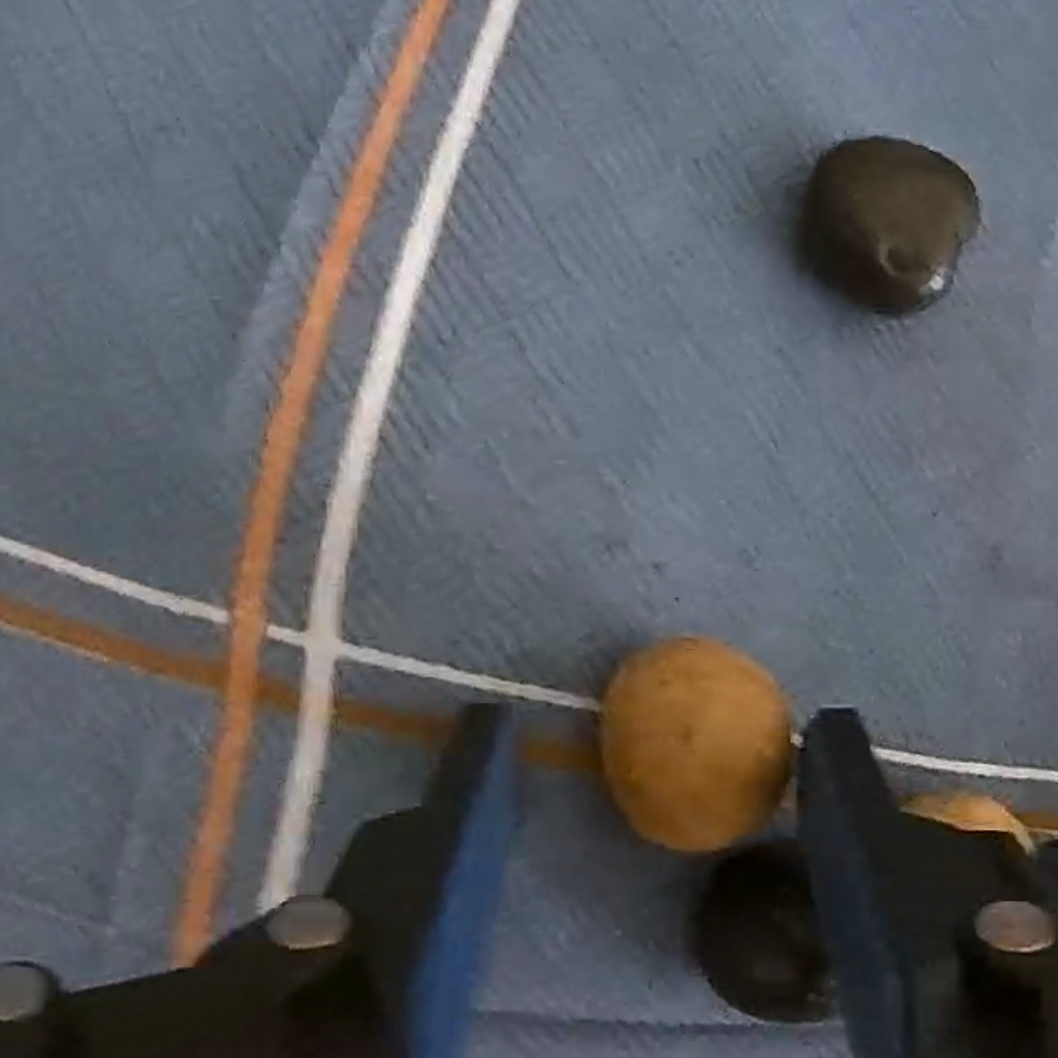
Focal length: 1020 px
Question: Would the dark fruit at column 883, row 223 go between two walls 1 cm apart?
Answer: no

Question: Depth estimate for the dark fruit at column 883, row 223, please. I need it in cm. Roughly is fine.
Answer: 14 cm

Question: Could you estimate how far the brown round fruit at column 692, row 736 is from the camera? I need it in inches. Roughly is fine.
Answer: 5 in

